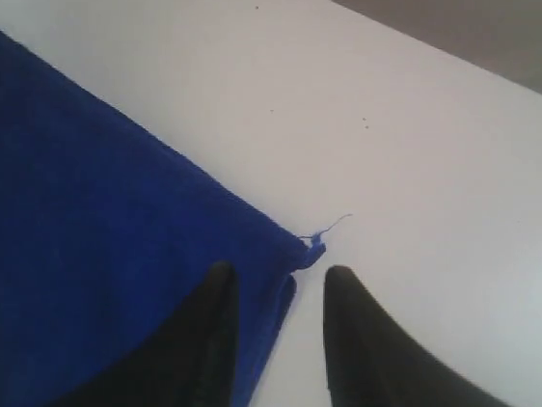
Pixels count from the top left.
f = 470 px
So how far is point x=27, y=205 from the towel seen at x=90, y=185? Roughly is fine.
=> Looks like 0.03 metres.
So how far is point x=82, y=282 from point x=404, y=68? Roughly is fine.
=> Looks like 0.25 metres.
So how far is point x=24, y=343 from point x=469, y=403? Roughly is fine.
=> Looks like 0.23 metres.
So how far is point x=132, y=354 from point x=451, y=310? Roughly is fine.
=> Looks like 0.22 metres.
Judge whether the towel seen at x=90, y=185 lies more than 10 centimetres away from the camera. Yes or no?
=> yes
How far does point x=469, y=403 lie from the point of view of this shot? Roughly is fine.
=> Maybe 0.07 metres.
